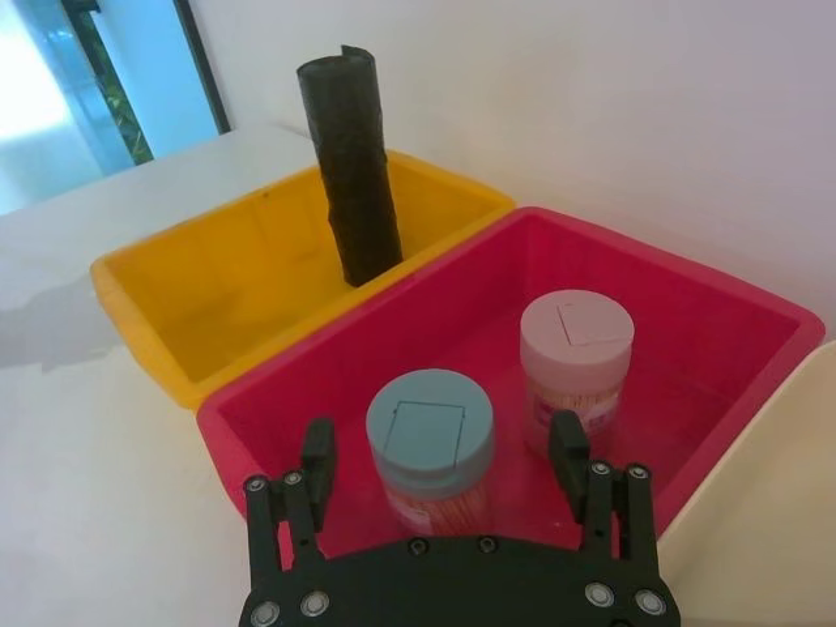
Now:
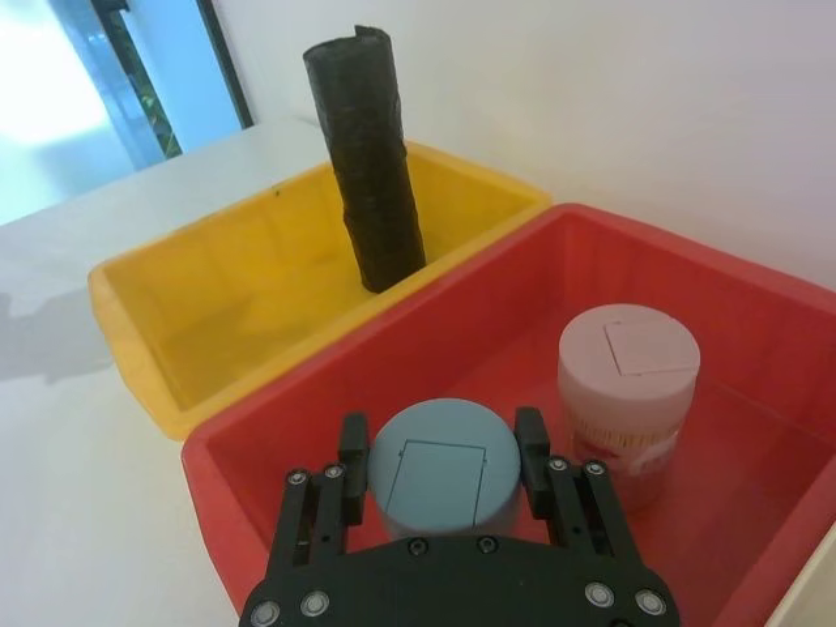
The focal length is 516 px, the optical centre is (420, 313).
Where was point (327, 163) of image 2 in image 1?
[313, 169]
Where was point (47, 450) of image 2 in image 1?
[50, 431]
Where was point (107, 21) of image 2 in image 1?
[77, 22]
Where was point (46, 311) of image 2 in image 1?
[36, 305]
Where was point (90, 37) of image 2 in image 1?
[51, 34]
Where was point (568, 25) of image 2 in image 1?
[529, 50]
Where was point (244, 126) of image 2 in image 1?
[222, 131]
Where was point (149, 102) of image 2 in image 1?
[115, 103]
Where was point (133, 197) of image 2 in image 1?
[116, 198]
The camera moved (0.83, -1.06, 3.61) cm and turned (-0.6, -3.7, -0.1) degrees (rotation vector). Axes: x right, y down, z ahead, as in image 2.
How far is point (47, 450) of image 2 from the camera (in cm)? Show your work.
Same point in image 1: (50, 431)
Lens distortion: small
Corrected for the turn = (50, 431) rotated by (0.6, 3.7, 0.1) degrees = (99, 420)
Disparity in x = 99 − 47 = 52 px
Pixels from centre = 99 − 420 = -321 px
Depth = (focal length × move right − pixels from centre × move ahead) ÷ disparity = (516 × 0.83 − (-321) × 3.61) ÷ 52 = (428.28 − (-1158.81)) ÷ 52 = 1587.09 ÷ 52 = 30.5 cm
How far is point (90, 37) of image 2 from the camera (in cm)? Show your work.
Same point in image 1: (51, 34)
Lens distortion: small
Corrected for the turn = (51, 34) rotated by (0.6, 3.7, 0.1) degrees = (98, 38)
Disparity in x = 98 − 90 = 8 px, too small to triangulate
Depth ≈ 157.8 cm
